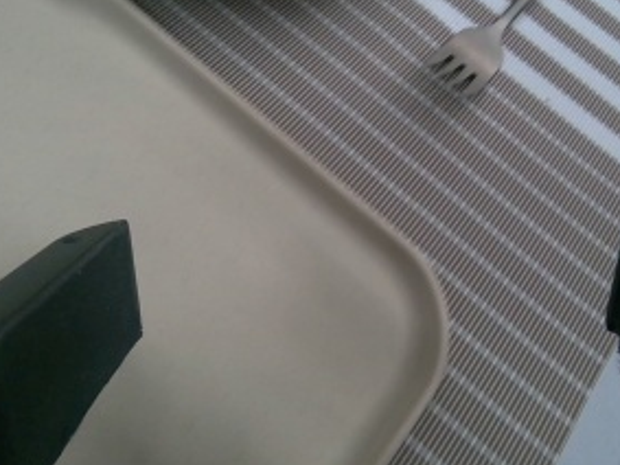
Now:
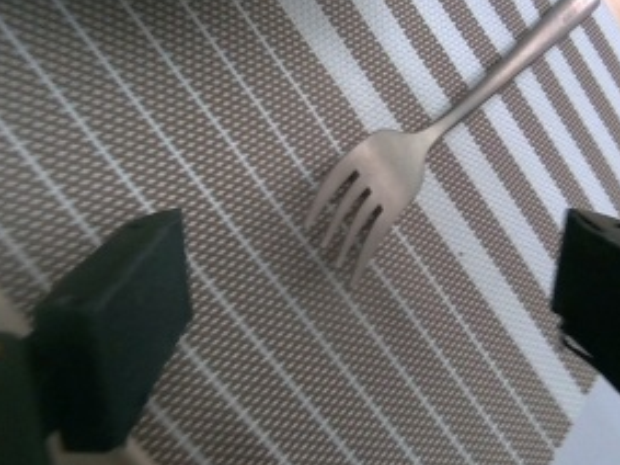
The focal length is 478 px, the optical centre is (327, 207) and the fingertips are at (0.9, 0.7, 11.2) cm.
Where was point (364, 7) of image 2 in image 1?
out of view
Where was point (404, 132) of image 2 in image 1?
[481, 28]
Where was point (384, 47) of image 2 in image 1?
out of view
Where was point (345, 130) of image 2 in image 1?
[439, 35]
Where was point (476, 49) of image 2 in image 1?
out of view
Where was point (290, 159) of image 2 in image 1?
[407, 57]
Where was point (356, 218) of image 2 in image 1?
[456, 82]
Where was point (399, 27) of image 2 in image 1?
out of view
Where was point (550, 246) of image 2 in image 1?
out of view
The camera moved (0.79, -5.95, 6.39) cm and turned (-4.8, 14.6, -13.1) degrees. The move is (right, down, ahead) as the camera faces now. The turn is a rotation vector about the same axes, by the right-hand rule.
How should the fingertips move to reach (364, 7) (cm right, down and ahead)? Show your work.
In image 1: out of view, so can't triangulate
Depth ≈ 14.3 cm
Right of the camera = (x − centre x) × depth / focal length = (364 − 327) × 14.3 / 478 = 1.1 cm
Down from the camera = (y − centre y) × depth / focal length = (7 − 207) × 14.3 / 478 = -6.0 cm
Offset = (right, down, depth) − fingertips = (1.1, -6.0, 14.3) − (0.9, 0.7, 11.2) = (0.2, -6.7, 3.1) cm
Between the fingers? no
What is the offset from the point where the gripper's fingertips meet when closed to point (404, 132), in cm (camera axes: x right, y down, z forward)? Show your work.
In image 1: (481, 28)
Lens distortion: small
Without the rotation = (481, 28) rotated by (4.8, -14.6, 13.1) degrees = (397, 18)
Shift in y = 18 − 132 = -114 px
Pixels from centre = 18 − 207 = -189 px
Depth = (focal length × move down − pixels from centre × move ahead) / shift = (478 × (-5.95) − (-189) × 6.39) / (-114) = (-2844.1 − (-1207.71)) / (-114) = -1636.39 / (-114) = 14.4 cm
Right of the camera = (x − centre x) × depth / focal length = (404 − 327) × 14.4 / 478 = 2.3 cm
Down from the camera = (y − centre y) × depth / focal length = (132 − 207) × 14.4 / 478 = -2.3 cm
Offset = (right, down, depth) − fingertips = (2.3, -2.3, 14.4) − (0.9, 0.7, 11.2) = (1.4, -3.0, 3.2) cm
Between the fingers? no
